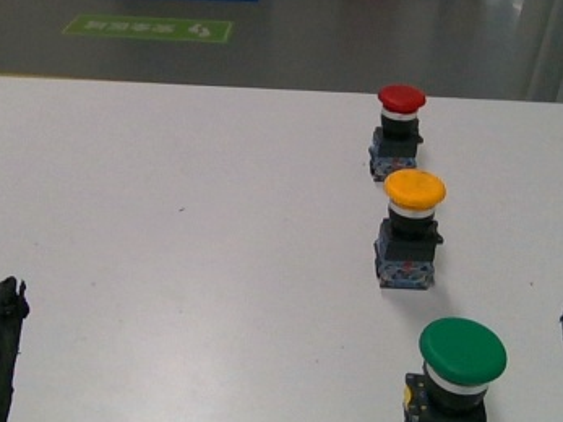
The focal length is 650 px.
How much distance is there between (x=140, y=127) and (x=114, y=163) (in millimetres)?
67

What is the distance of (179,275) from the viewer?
0.440 meters

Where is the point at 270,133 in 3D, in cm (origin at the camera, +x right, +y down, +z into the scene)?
(-1.1, -7.3, 60.7)

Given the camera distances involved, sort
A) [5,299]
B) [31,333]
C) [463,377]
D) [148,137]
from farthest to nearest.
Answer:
1. [148,137]
2. [31,333]
3. [463,377]
4. [5,299]

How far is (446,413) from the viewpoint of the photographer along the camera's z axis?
308 millimetres

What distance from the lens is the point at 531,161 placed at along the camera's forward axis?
0.587m

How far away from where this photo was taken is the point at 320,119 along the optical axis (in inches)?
25.01

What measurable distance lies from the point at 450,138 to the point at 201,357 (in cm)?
34.3

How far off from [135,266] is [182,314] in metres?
0.058

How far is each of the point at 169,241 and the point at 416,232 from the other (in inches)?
6.91

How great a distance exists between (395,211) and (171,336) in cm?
15.9

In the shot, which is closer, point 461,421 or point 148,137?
point 461,421

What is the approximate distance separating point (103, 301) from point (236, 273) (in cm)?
9.1

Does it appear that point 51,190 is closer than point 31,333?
No

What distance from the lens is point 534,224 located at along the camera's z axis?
51.0 centimetres

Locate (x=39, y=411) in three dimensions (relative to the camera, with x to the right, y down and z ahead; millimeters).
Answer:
(-130, 108, 345)

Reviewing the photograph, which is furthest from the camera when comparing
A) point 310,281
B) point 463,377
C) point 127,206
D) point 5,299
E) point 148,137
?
point 148,137

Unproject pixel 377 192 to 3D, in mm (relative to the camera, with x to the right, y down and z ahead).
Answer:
(77, -16, 536)

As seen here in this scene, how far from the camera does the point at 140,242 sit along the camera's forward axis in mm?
468

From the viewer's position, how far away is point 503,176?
56.4 centimetres

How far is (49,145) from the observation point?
576 mm

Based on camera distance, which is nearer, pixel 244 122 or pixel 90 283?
pixel 90 283

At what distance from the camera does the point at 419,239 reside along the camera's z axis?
1.375 feet
